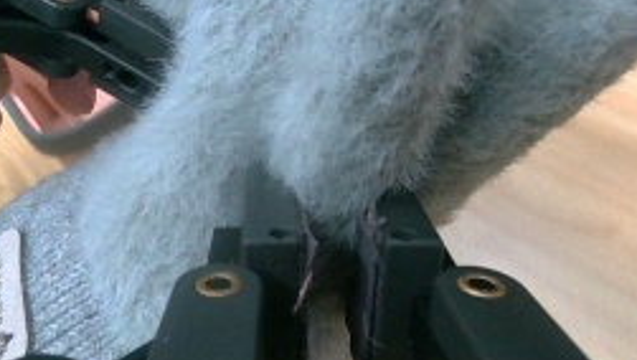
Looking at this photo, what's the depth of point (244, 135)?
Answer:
0.115 metres.
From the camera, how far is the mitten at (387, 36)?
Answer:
0.095 metres.
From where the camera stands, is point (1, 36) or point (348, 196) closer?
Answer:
Point (348, 196).
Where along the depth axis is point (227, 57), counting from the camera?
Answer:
0.110 metres.
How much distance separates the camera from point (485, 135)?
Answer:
0.095 metres.
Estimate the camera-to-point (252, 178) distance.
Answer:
0.115 metres.
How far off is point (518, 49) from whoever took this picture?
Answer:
0.088 metres.
